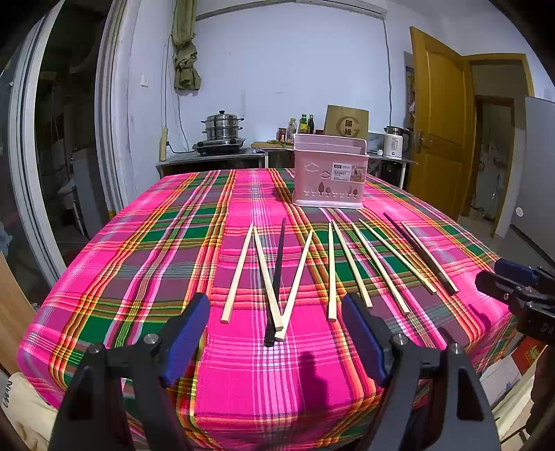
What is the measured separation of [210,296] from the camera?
0.645 ft

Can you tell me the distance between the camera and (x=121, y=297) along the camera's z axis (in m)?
0.182

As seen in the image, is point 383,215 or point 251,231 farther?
point 383,215

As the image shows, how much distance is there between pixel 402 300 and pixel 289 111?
5.652 ft

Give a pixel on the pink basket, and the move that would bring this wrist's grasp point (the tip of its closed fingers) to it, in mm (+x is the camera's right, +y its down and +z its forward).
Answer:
(330,173), offset (105, -157, 248)

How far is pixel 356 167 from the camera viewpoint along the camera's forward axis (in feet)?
1.206

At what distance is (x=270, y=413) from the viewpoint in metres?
0.102

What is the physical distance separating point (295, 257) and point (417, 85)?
1.774 metres

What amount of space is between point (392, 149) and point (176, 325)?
1588mm

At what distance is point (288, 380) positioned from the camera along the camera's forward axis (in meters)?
0.125

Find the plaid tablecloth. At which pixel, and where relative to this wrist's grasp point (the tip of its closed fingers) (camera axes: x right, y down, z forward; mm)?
[138, 263], offset (-177, -2, 106)

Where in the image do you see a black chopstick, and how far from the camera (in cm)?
(275,284), 21.5 cm

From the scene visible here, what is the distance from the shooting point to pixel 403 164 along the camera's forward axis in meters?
1.284

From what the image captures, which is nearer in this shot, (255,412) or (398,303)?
(255,412)

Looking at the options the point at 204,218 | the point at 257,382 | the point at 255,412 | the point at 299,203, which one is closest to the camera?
the point at 255,412

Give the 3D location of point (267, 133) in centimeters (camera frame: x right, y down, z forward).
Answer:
(-5.6, -86.0, 160.0)

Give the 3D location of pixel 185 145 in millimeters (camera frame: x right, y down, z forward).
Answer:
(-759, -793, 1594)

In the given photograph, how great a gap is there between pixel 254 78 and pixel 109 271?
176.8 centimetres

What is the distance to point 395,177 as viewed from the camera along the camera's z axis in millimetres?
1460

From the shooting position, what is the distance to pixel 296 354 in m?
0.144
